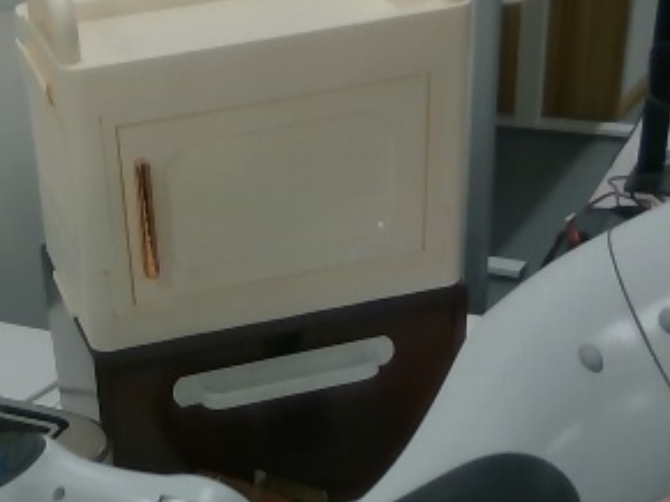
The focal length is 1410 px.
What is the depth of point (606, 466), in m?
0.55
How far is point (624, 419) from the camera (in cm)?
54.6
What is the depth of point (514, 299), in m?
0.59
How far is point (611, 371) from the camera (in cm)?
54.4
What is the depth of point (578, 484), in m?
0.55
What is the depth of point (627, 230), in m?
0.57
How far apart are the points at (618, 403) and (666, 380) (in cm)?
2.4
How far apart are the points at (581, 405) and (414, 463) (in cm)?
6.8
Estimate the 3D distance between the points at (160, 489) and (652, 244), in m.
0.26
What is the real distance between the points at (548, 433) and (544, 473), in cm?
1.6
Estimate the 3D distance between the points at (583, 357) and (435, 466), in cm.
7.1
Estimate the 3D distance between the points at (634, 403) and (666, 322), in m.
0.03
